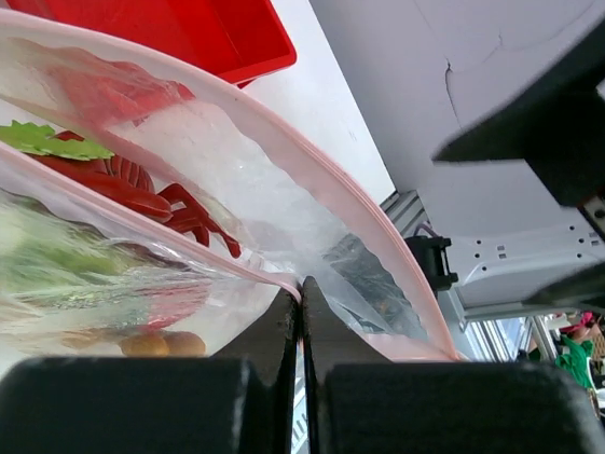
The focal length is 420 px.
Query: The surface at 284,354 — depth? Report lengths in mm. Format: JSON
Result: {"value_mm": 83}
Query: The surface at 555,72 — depth? Report lengths in mm. Format: JSON
Result: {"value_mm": 210}
Query: The surface at 552,91 — depth? Report lengths in mm. Format: JSON
Result: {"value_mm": 211}
Query: The surface at 563,112 — depth? Report lengths in mm. Format: JSON
Result: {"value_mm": 230}
Query: The surface at 302,27 — depth? Report lengths in mm. Format: JSON
Result: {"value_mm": 729}
Query: The surface at 430,79 — depth? Report lengths in mm. Format: JSON
Result: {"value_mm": 774}
Query: Looking at this photo, what's the depth of the surface at 477,126? Report lengths in mm. Format: JSON
Result: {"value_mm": 219}
Query: what is distance between the surface at 284,354 and the surface at 555,72
Report lengths in mm. Format: JSON
Result: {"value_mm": 210}
